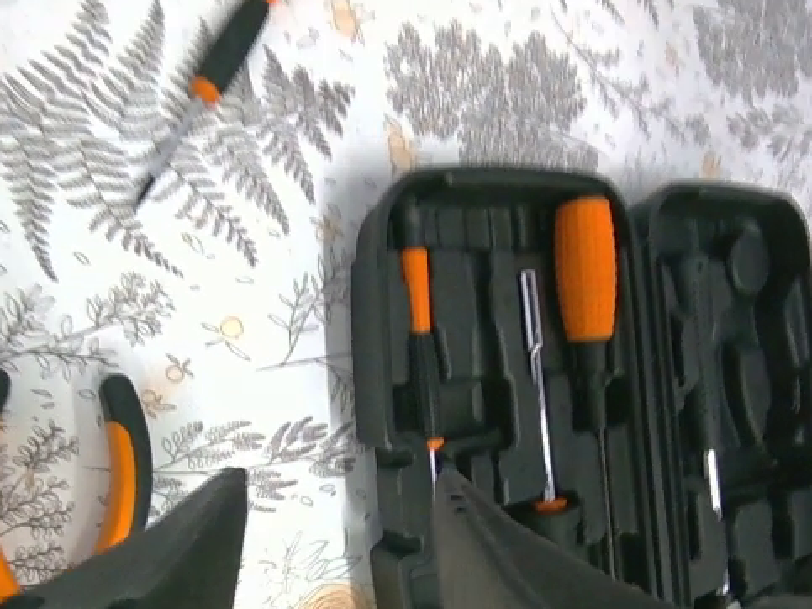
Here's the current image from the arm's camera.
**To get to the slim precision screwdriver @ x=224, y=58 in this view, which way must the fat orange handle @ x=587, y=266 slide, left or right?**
left

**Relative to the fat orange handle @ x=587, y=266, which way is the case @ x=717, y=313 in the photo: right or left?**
right

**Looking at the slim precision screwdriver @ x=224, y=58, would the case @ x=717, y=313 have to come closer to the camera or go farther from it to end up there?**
closer

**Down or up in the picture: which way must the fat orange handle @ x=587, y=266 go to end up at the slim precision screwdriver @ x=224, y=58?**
up

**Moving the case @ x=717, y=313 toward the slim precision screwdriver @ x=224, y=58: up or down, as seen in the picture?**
up

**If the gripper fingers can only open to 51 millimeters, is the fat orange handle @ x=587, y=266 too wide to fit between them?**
no

